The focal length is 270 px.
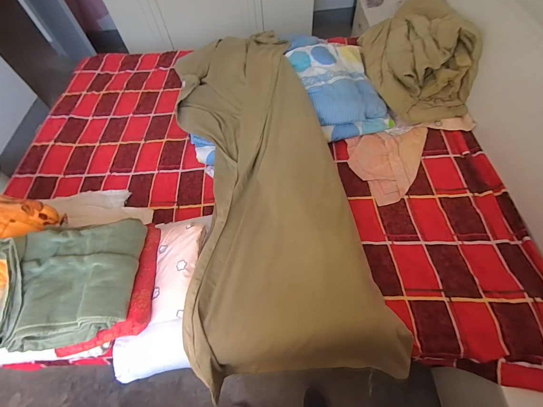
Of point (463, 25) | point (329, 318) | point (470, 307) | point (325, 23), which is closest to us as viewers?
point (329, 318)

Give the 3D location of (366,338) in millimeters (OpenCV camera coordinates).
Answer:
(262, 374, 743)

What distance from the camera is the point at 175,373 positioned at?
3.790ft

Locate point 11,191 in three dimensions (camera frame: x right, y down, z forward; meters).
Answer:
(-1.146, -0.049, 1.168)

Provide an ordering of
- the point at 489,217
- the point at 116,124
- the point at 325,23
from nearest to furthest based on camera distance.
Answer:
the point at 489,217, the point at 116,124, the point at 325,23

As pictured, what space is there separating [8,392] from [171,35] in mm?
2399

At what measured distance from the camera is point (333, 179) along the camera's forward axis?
39.17 inches

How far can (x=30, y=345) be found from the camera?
0.695 meters

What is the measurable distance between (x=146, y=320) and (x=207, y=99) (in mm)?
1004

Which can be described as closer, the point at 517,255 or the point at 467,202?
the point at 517,255

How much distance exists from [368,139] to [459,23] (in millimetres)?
558

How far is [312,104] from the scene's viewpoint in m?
1.244

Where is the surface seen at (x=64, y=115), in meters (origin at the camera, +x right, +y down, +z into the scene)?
(-1.091, -0.462, 1.417)

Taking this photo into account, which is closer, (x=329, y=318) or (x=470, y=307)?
(x=329, y=318)

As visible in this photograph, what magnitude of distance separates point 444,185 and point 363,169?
12.47 inches

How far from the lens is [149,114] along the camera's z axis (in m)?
1.439

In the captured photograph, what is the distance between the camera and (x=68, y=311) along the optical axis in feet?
2.299

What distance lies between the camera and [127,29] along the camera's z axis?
80.84 inches

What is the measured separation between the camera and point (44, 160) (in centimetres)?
125.8

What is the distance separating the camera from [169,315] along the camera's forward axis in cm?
76.1

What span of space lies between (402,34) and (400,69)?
0.223m

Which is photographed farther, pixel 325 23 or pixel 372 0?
pixel 325 23

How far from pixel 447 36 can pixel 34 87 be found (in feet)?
8.489
